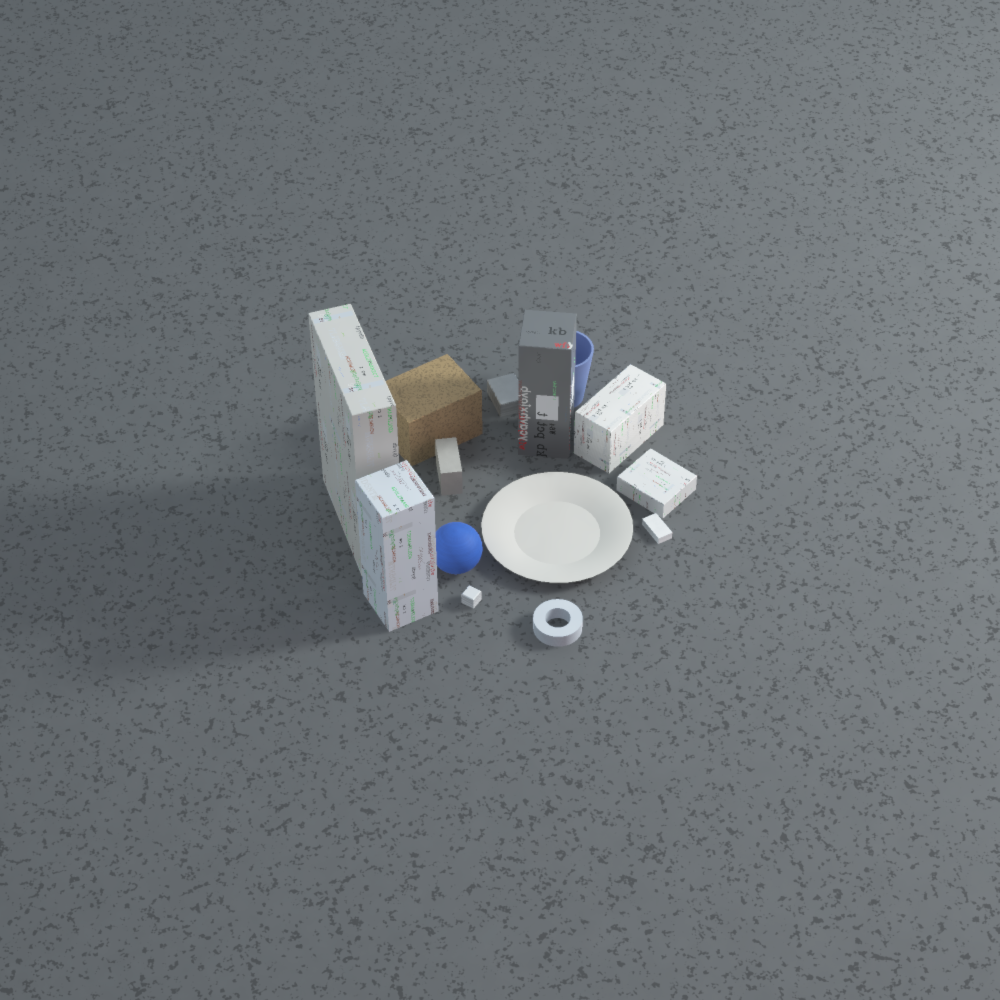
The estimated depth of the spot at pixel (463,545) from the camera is 2.7 meters.
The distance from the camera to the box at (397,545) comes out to 2.6 meters.
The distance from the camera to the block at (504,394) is 2.9 meters.
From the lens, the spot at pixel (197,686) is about 2.6 meters away.
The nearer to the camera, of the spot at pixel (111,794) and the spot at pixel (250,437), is the spot at pixel (111,794).
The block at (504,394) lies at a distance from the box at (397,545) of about 0.4 meters.
